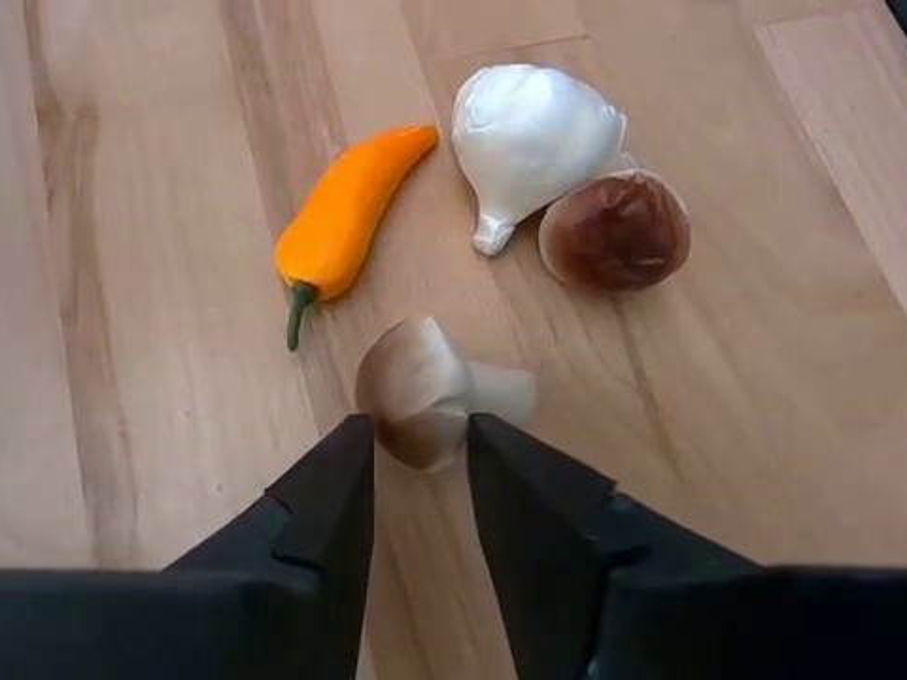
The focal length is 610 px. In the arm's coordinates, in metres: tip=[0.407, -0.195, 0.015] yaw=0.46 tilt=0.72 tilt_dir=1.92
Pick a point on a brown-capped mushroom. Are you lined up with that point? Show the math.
Brown-capped mushroom: at (615, 229)
Spot straight below the gripper: (420, 453)
Error right in the image ≈ 0.038 m
Error up in the image ≈ 0.043 m
Image right, in the arm's axes = (cos(yaw), sin(yaw)) = (cos(0.46), sin(0.46)) = (0.896, 0.444)
Image up, in the arm's axes = (-sin(yaw), cos(yaw)) = (-0.444, 0.896)
Move = error right × image right + error up × image up = 0.038 × (0.896, 0.444) + 0.043 × (-0.444, 0.896) = (0.015, 0.055) m
Goal = tip + move = (0.407, -0.195) + (0.015, 0.055) = (0.422, -0.140) m
Length of the move = √(0.015² + 0.055²) = 0.057 m
Lined up (within 0.02 m)? 0.057 ≥ 0.02, so no
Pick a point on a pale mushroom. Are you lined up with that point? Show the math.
Pale mushroom: at (420, 390)
Spot straight below the gripper: (420, 453)
Error right in the image ≈ 0.000 m
Error up in the image ≈ 0.010 m
Image right, in the arm's axes = (cos(yaw), sin(yaw)) = (cos(0.46), sin(0.46)) = (0.896, 0.444)
Image up, in the arm's axes = (-sin(yaw), cos(yaw)) = (-0.444, 0.896)
Move = error right × image right + error up × image up = 0.000 × (0.896, 0.444) + 0.010 × (-0.444, 0.896) = (-0.004, 0.009) m
Goal = tip + move = (0.407, -0.195) + (-0.004, 0.009) = (0.403, -0.186) m
Length of the move = √((-0.004)² + 0.009²) = 0.010 m
Lined up (within 0.02 m)? 0.010 < 0.02, so yes
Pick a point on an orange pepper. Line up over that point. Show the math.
Orange pepper: at (344, 199)
Spot straight below the gripper: (420, 453)
Error right in the image ≈ -0.015 m
Error up in the image ≈ 0.053 m
Image right, in the arm's axes = (cos(yaw), sin(yaw)) = (cos(0.46), sin(0.46)) = (0.896, 0.444)
Image up, in the arm's axes = (-sin(yaw), cos(yaw)) = (-0.444, 0.896)
Move = error right × image right + error up × image up = -0.015 × (0.896, 0.444) + 0.053 × (-0.444, 0.896) = (-0.037, 0.041) m
Goal = tip + move = (0.407, -0.195) + (-0.037, 0.041) = (0.370, -0.154) m
Length of the move = √((-0.037)² + 0.041²) = 0.055 m
Already lined up (within 0.02 m)? 0.055 ≥ 0.02, so no
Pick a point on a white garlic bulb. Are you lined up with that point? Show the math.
White garlic bulb: at (530, 129)
Spot straight below the gripper: (420, 453)
Error right in the image ≈ 0.019 m
Error up in the image ≈ 0.059 m
Image right, in the arm's axes = (cos(yaw), sin(yaw)) = (cos(0.46), sin(0.46)) = (0.896, 0.444)
Image up, in the arm's axes = (-sin(yaw), cos(yaw)) = (-0.444, 0.896)
Move = error right × image right + error up × image up = 0.019 × (0.896, 0.444) + 0.059 × (-0.444, 0.896) = (-0.009, 0.061) m
Goal = tip + move = (0.407, -0.195) + (-0.009, 0.061) = (0.398, -0.134) m
Length of the move = √((-0.009)² + 0.061²) = 0.062 m
Lined up (within 0.02 m)? 0.062 ≥ 0.02, so no
